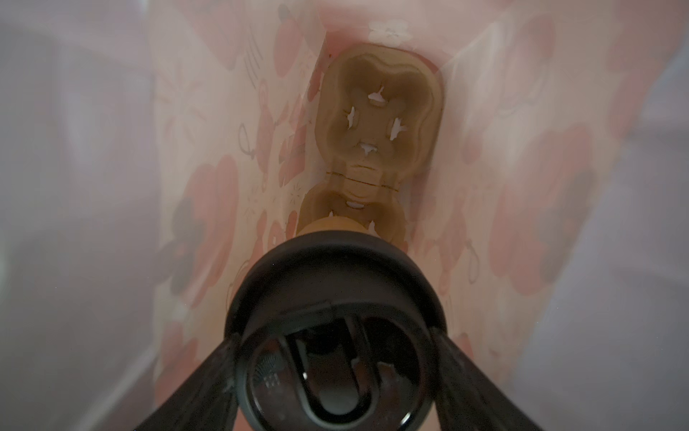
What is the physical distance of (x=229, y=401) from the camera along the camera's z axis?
8.2 centimetres

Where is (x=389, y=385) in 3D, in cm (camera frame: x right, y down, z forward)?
(1.8, 5.7, 8.3)

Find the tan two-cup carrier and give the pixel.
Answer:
(376, 123)

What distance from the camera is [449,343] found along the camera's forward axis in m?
0.084

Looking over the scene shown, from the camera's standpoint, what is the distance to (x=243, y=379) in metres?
0.079

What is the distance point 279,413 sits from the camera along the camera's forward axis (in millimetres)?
82

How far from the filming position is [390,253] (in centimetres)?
9.1

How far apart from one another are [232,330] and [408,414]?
0.230 feet

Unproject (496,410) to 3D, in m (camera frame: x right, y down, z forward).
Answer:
(0.040, 0.047, 0.060)

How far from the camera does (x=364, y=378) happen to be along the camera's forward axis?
0.081 m

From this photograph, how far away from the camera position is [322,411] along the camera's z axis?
0.082 metres

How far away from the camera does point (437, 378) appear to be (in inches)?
3.27
